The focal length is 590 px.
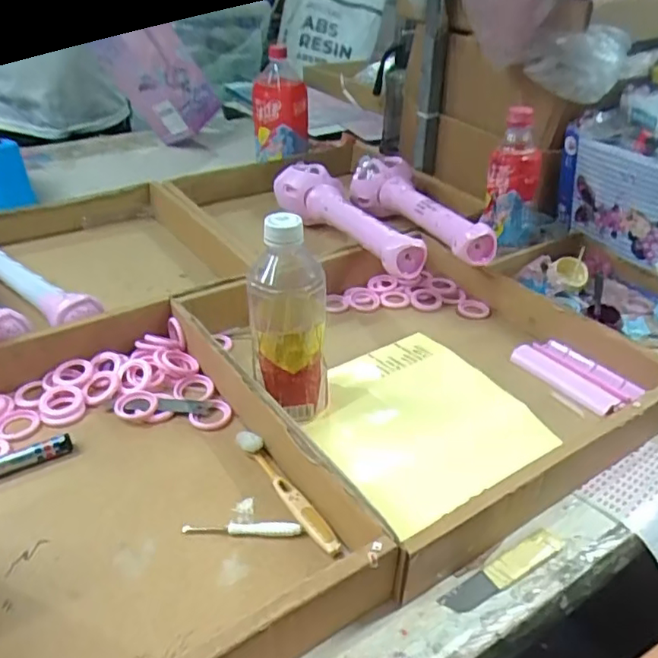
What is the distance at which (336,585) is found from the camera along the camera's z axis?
34.6 cm

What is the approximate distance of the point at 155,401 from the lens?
0.539 m

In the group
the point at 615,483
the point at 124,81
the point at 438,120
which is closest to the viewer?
the point at 615,483

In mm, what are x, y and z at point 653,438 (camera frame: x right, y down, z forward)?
(295, 100, 539)

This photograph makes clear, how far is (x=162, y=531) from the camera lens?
432mm

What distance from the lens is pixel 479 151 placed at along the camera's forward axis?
91.2 centimetres

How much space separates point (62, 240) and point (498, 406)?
60.2cm

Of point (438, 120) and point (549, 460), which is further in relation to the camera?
point (438, 120)

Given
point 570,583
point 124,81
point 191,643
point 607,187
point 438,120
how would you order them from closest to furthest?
point 191,643 → point 570,583 → point 607,187 → point 438,120 → point 124,81

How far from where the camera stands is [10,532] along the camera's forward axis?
1.413 ft

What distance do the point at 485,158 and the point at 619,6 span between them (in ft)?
0.857

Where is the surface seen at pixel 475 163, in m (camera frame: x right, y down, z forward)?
(0.235, -0.265, 0.952)

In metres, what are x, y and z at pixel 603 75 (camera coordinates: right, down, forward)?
(0.333, -0.308, 0.721)

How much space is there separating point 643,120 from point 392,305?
0.395 meters

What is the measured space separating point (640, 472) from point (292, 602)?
0.329 m

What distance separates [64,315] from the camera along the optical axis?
0.598 m

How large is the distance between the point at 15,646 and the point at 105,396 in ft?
0.754

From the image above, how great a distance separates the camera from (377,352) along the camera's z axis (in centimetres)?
61.3

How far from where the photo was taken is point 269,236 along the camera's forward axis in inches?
17.88

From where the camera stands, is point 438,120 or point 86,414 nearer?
point 86,414

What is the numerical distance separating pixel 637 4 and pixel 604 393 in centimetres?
51.9

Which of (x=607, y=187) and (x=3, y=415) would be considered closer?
(x=3, y=415)

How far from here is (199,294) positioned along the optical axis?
2.069 ft
